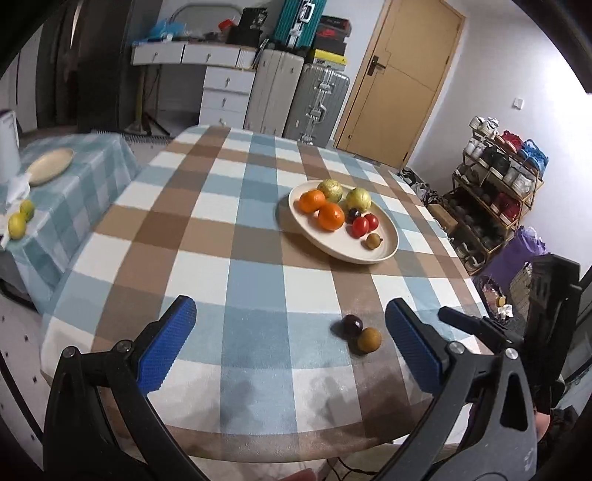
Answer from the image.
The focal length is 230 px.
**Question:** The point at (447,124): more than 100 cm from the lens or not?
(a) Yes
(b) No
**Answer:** a

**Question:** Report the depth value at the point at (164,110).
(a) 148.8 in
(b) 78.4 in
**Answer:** b

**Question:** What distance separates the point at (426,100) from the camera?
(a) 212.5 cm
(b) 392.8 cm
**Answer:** a

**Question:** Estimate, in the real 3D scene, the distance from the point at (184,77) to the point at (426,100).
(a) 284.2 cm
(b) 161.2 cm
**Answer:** a

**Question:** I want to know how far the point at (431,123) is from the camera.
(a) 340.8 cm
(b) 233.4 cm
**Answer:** b

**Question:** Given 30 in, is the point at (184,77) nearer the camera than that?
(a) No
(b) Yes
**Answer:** a

